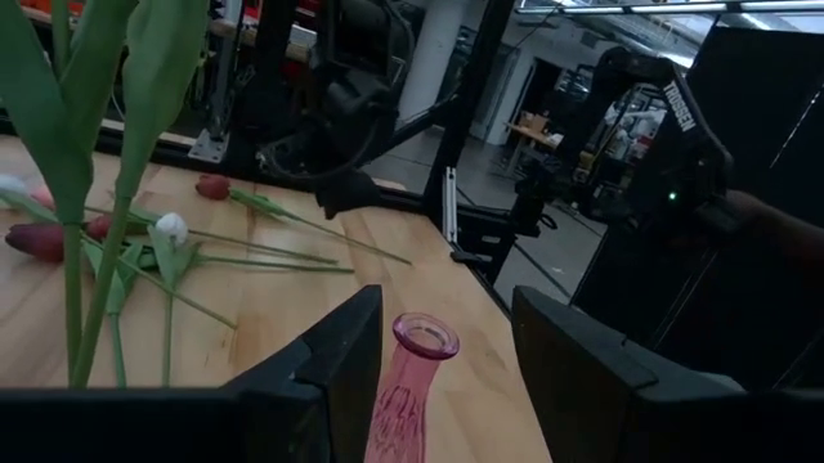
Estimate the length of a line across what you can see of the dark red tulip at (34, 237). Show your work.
True size ≈ 2.9 cm
Opposite edges: (34, 224), (34, 256)
Size in the image = 256 - 224 = 32 px
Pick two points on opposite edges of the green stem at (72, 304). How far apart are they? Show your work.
True size ≈ 5.1 cm
Opposite edges: (71, 225), (74, 368)
Size in the image = √((74 - 71)² + (368 - 225)²) = 143 px
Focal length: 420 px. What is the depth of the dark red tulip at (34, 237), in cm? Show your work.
Depth = focal length × true size / size in the image = 420 × 2.9 / 32 = 38.1 cm
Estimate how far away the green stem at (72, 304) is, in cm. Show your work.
Depth = focal length × true size / size in the image = 420 × 5.1 / 143 = 15.0 cm
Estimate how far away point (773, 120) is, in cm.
177.0
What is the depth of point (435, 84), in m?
5.565
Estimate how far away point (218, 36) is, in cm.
237.3
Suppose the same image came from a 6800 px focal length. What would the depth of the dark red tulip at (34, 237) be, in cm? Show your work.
Depth = focal length × true size / size in the image = 6800 × 2.9 / 32 = 616.2 cm
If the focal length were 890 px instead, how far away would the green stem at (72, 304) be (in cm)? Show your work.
Depth = focal length × true size / size in the image = 890 × 5.1 / 143 = 31.7 cm
